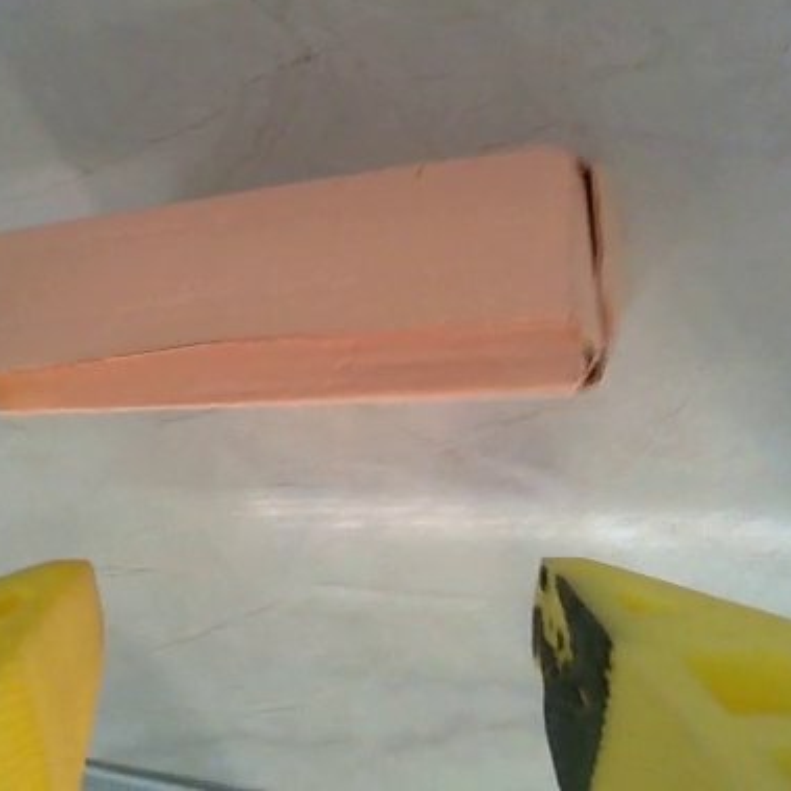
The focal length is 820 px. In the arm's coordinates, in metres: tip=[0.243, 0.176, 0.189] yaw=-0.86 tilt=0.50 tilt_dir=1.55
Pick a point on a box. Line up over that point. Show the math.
Box: pixel (447, 278)
Going straight down, the gripper lands at: (455, 421)
Offset right in the picture ≈ 0.000 m
Offset up in the picture ≈ 0.029 m
Picture right, in the arm's axes = (cos(yaw), sin(yaw)) = (cos(-0.86), sin(-0.86)) = (0.652, -0.758)
Picture up, in the arm's axes = (-sin(yaw), cos(yaw)) = (0.758, 0.652)
Move = offset right × picture right + offset up × picture up = 0.000 × (0.652, -0.758) + 0.029 × (0.758, 0.652) = (0.022, 0.019) m
Target = tip + move = (0.243, 0.176) + (0.022, 0.019) = (0.265, 0.195) m
Length of the move = √(0.022² + 0.019²) = 0.029 m
Lined up before the move (within 0.02 m)? 0.029 ≥ 0.02, so no
